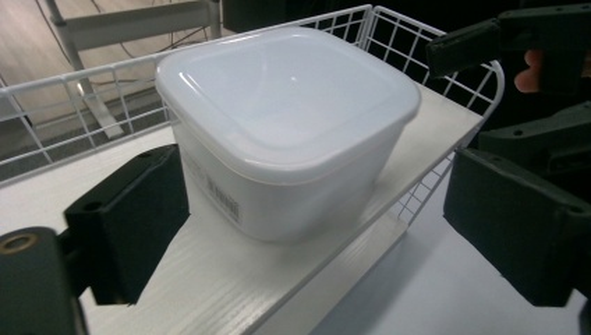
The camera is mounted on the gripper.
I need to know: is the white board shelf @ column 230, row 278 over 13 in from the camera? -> no
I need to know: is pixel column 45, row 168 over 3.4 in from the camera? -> yes
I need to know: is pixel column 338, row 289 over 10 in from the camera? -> yes
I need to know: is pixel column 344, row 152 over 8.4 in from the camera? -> no
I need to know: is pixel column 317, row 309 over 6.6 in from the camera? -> yes
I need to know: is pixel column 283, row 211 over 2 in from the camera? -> yes
